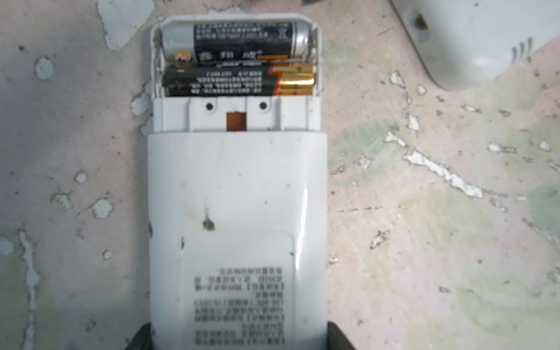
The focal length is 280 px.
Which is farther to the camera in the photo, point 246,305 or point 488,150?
point 488,150

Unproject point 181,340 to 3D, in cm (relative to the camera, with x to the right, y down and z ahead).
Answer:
(-2.8, 4.4, 7.8)

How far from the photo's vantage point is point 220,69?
0.270 feet

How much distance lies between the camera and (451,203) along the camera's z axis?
0.116 metres

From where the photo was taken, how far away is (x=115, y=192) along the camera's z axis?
90mm

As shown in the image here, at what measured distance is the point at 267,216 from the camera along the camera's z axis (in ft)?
0.267

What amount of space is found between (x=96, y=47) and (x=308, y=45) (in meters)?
0.071

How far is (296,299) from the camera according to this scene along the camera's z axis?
3.28 inches

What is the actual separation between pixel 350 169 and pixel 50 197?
0.343 ft

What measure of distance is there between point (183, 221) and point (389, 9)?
0.100 meters

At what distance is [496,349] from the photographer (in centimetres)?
12.0

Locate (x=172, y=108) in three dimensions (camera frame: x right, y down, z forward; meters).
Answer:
(-0.032, -0.018, 0.079)

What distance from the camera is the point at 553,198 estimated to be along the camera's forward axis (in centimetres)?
12.4

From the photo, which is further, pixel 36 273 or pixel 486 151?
pixel 486 151

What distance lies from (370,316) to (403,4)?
103 mm

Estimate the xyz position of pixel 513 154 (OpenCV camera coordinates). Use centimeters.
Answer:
(8.5, -0.7, 12.1)

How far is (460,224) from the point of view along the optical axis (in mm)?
117

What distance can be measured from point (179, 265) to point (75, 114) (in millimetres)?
60

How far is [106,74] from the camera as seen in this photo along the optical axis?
88 mm

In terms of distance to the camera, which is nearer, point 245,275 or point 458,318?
point 245,275

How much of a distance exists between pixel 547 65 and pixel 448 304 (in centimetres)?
9.1
